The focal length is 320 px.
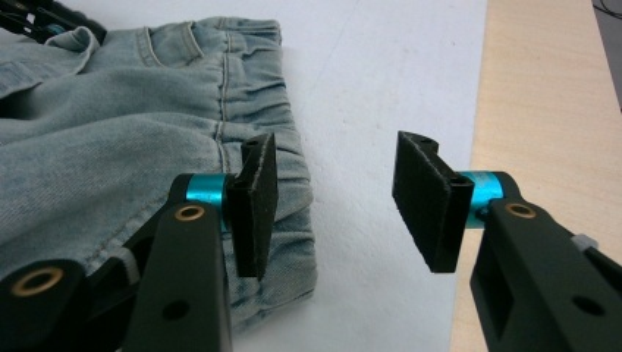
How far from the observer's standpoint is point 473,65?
0.27 meters

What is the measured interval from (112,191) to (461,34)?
313mm

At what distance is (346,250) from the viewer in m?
0.18

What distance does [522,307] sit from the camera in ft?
0.19

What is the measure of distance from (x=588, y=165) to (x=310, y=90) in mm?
214

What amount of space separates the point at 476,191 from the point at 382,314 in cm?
10.0

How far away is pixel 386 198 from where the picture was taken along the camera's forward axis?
0.20 m

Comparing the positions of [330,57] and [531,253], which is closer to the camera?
[531,253]

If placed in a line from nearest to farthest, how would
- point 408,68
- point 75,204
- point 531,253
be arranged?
point 531,253, point 75,204, point 408,68

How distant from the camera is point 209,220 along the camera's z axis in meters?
0.07

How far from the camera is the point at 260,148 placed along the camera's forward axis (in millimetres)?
101

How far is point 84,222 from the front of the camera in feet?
0.55

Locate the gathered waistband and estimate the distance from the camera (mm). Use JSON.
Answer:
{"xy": [257, 110], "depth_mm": 224}

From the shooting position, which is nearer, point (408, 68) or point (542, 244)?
point (542, 244)

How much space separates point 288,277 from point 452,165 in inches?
5.18

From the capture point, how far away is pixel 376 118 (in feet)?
0.78

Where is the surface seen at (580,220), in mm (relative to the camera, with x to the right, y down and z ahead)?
(174, 29, 204)

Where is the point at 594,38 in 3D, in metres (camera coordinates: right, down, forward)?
(0.287, -0.138, 0.321)
